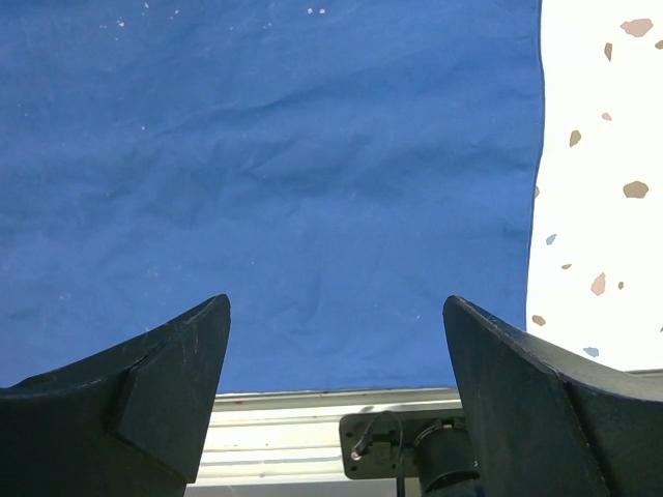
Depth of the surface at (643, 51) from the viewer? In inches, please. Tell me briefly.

Looking through the camera, the surface at (643, 51) is about 11.1 inches away.

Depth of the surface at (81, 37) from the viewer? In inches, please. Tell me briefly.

Looking through the camera, the surface at (81, 37) is about 11.5 inches away.

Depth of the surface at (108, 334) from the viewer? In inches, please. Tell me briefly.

Looking through the camera, the surface at (108, 334) is about 14.5 inches away.

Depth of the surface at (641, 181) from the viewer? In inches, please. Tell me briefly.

Looking through the camera, the surface at (641, 181) is about 12.2 inches away.

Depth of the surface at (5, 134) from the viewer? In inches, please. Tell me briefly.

Looking through the camera, the surface at (5, 134) is about 12.4 inches away.

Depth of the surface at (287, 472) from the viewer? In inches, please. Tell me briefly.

Looking through the camera, the surface at (287, 472) is about 16.2 inches away.

